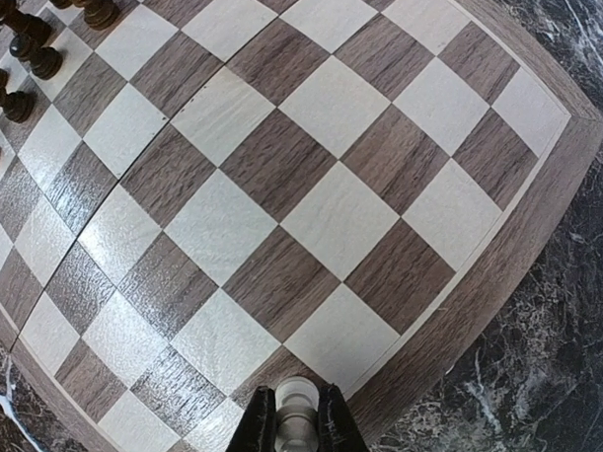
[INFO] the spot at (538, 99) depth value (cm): 11.6
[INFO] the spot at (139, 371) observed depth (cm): 11.6
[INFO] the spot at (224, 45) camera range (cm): 11.9
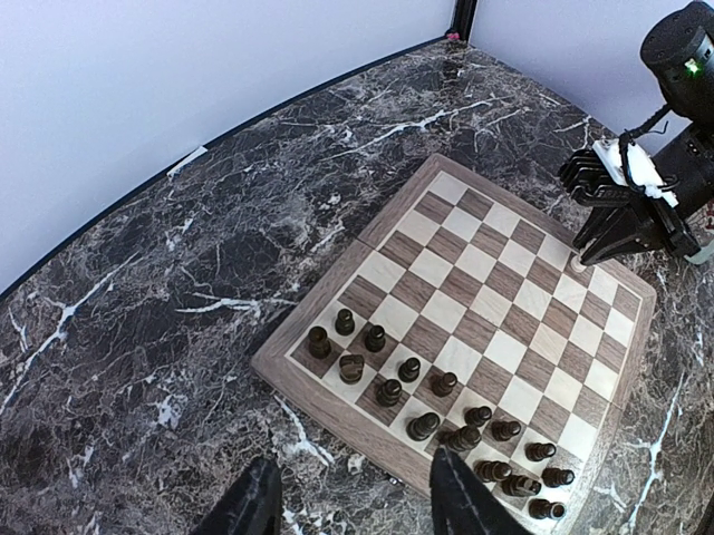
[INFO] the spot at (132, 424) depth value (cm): 27.3
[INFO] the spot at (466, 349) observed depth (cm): 28.9
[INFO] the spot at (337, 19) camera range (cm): 46.8
